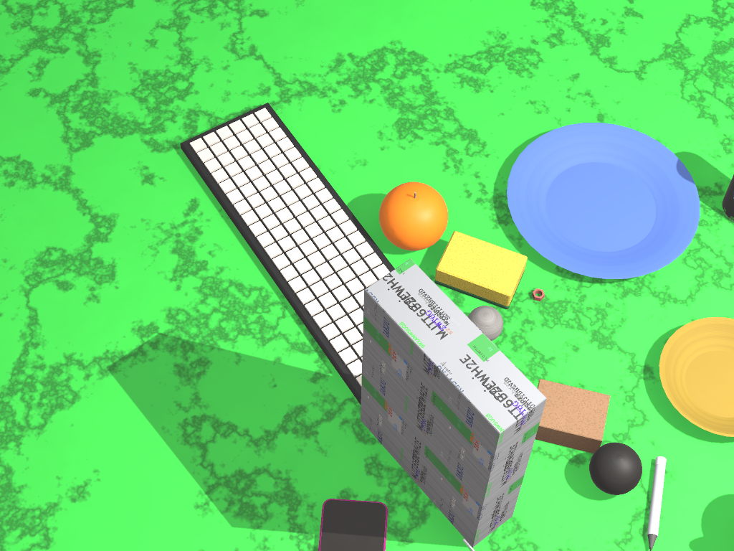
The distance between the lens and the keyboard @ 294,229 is 159 cm.
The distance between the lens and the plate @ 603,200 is 164 cm.
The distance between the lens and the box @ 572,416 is 144 cm.
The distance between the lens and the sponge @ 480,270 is 154 cm.
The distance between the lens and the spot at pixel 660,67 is 176 cm.
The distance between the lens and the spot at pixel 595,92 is 174 cm.
